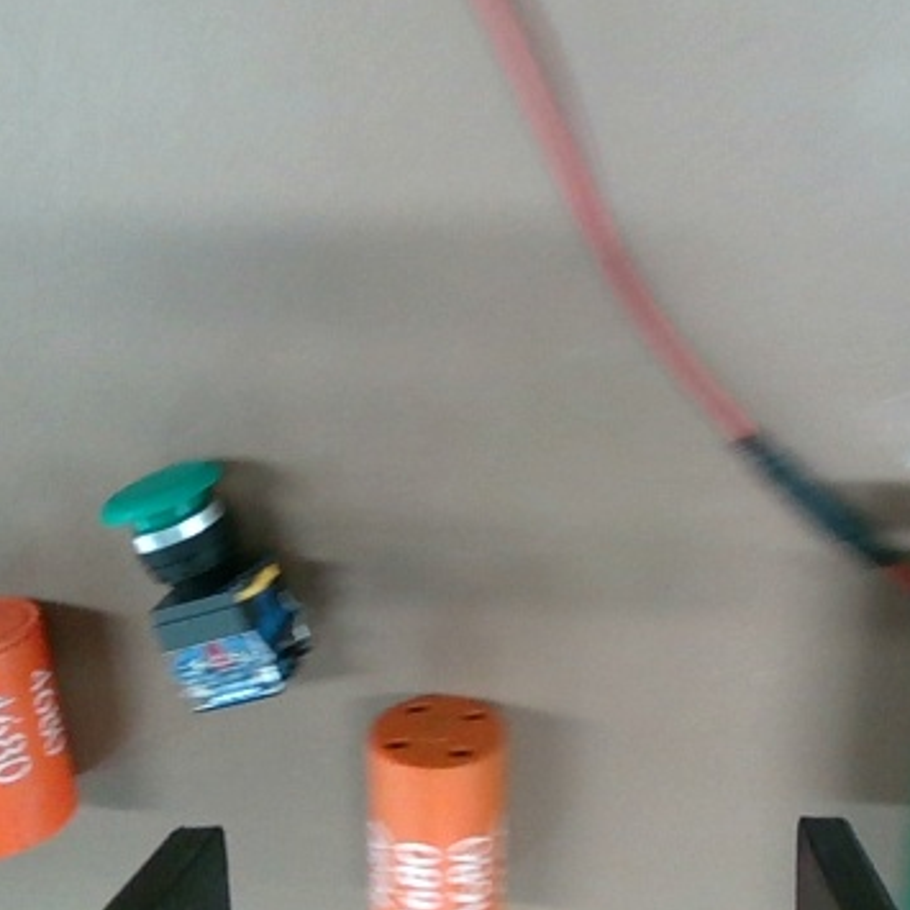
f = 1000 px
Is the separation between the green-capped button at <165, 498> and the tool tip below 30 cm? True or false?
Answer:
True.
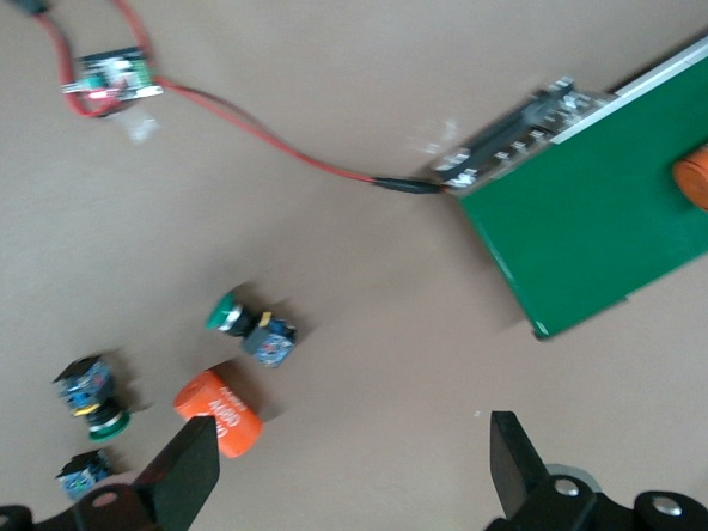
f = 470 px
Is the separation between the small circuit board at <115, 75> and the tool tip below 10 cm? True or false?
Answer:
False.
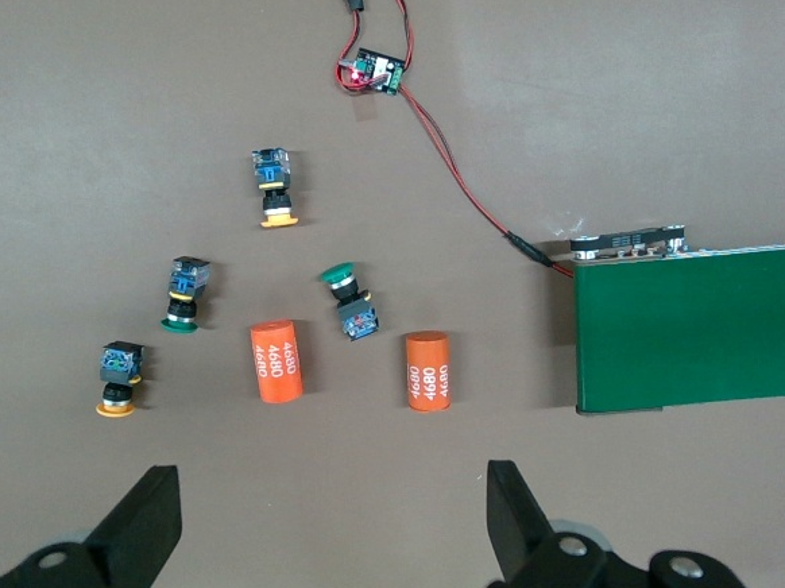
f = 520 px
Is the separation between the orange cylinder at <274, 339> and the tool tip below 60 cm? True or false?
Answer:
True.
